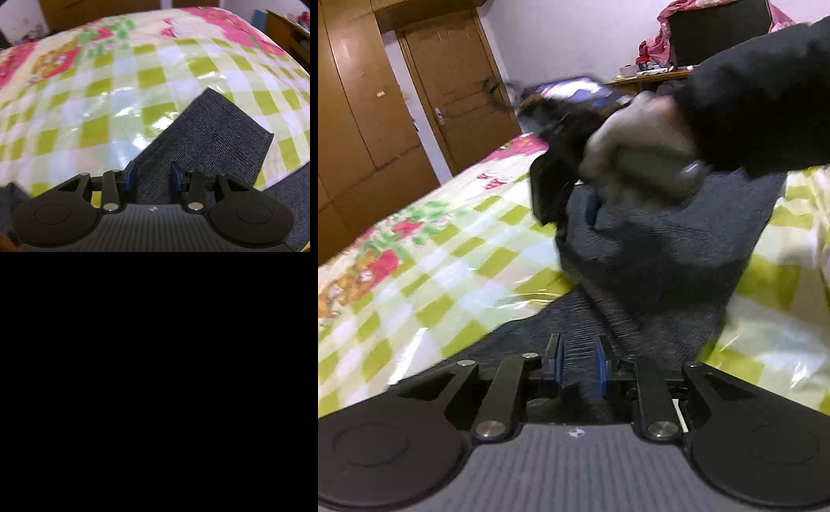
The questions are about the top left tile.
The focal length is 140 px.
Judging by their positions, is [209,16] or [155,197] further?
[209,16]

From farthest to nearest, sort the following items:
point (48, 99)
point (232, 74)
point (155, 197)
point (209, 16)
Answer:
point (209, 16)
point (48, 99)
point (232, 74)
point (155, 197)

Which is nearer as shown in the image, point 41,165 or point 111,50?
point 41,165

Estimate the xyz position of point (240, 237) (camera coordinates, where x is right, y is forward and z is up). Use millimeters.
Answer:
(29, 32, -35)

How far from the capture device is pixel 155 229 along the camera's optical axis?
0.041 meters

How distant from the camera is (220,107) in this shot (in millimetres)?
209

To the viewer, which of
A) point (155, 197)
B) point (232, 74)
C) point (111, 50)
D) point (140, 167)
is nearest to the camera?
point (155, 197)

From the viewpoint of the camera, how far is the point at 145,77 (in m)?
0.275

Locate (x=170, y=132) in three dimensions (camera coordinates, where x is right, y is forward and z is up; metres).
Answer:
(0.024, 0.200, -0.003)

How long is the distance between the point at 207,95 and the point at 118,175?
194 mm

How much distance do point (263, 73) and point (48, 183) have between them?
0.489m

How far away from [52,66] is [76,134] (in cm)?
38.5

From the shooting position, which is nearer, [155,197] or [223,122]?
[155,197]

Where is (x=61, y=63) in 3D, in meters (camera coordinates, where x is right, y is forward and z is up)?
(-0.312, 0.384, 0.230)

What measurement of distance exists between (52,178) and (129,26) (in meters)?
0.614

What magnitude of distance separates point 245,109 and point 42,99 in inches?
17.84

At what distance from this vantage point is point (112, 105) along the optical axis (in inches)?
9.58

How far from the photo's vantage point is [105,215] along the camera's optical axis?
0.048m

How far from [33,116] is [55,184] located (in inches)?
7.98

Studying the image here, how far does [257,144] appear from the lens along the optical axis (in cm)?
17.3

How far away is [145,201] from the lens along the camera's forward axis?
15.2cm

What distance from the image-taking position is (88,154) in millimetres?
196

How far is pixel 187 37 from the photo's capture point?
0.356 m
